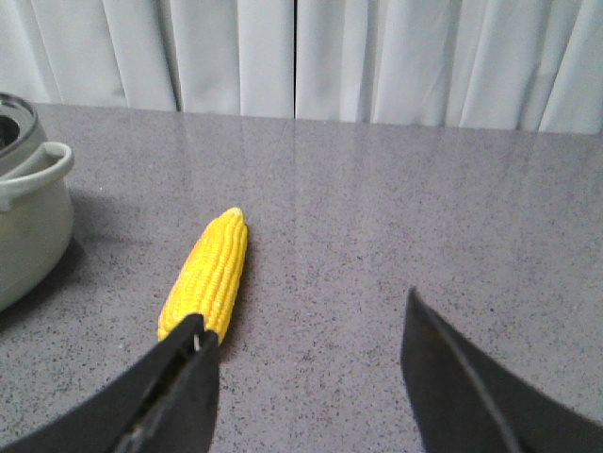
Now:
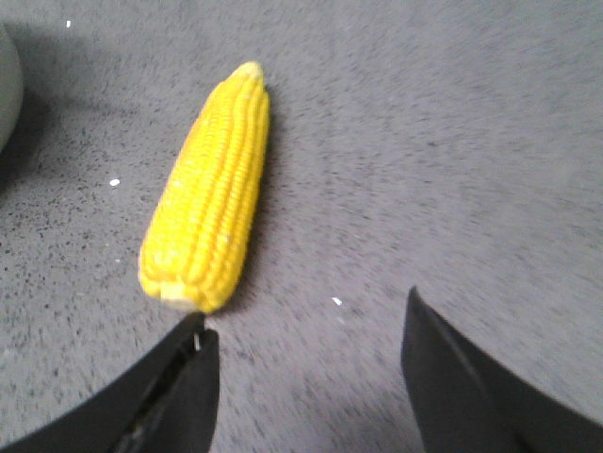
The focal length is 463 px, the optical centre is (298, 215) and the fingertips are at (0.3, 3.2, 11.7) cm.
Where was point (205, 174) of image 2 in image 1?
[205, 267]
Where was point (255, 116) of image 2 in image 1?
[238, 237]
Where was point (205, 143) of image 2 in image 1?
[205, 250]
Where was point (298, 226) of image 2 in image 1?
[266, 309]
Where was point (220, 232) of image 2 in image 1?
[215, 300]
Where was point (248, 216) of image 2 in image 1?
[233, 295]
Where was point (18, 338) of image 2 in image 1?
[62, 385]
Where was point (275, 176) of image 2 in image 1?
[250, 279]
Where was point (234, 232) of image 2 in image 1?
[223, 302]
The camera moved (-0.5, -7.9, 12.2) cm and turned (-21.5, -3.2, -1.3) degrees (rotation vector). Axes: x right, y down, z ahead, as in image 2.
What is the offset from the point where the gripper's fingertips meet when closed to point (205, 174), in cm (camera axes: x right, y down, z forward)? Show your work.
In image 1: (205, 267)
Lens distortion: small
With the camera's turn undone = (205, 267) rotated by (21.5, 3.2, 1.3) degrees = (230, 89)
Parallax in y = 89 - 174 = -85 px
Pixels from centre = 89 - 215 = -126 px
Depth = (focal length × move down - pixels from centre × move ahead) / parallax = (463 × (-7.9) - (-126) × 12.2) / (-85) = (-3657.7 - (-1537.2)) / (-85) = -2120.5 / (-85) = 24.9 cm
Right of the camera = (x - centre x) × depth / focal length = (205 - 298) × 24.9 / 463 = -5.0 cm
Down from the camera = (y - centre y) × depth / focal length = (174 - 215) × 24.9 / 463 = -2.2 cm
From the fingertips = (right, down, depth) - fingertips = (-5.0, -2.2, 24.9) - (0.3, 3.2, 11.7) = (-5.3, -5.4, 13.2) cm
Would the fingertips close on that exact spot? no
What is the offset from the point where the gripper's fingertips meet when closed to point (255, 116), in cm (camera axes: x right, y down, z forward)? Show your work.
In image 1: (238, 237)
Lens distortion: small
With the camera's turn undone = (238, 237) rotated by (21.5, 3.2, 1.3) degrees = (263, 57)
Parallax in y = 57 - 116 = -59 px
Pixels from centre = 57 - 215 = -158 px
Depth = (focal length × move down - pixels from centre × move ahead) / parallax = (463 × (-7.9) - (-158) × 12.2) / (-59) = (-3657.7 - (-1927.6)) / (-59) = -1730.1 / (-59) = 29.3 cm
Right of the camera = (x - centre x) × depth / focal length = (255 - 298) × 29.3 / 463 = -2.7 cm
Down from the camera = (y - centre y) × depth / focal length = (116 - 215) × 29.3 / 463 = -6.3 cm
From the fingertips = (right, down, depth) - fingertips = (-2.7, -6.3, 29.3) - (0.3, 3.2, 11.7) = (-3.0, -9.5, 17.6) cm
Would the fingertips close on that exact spot? no
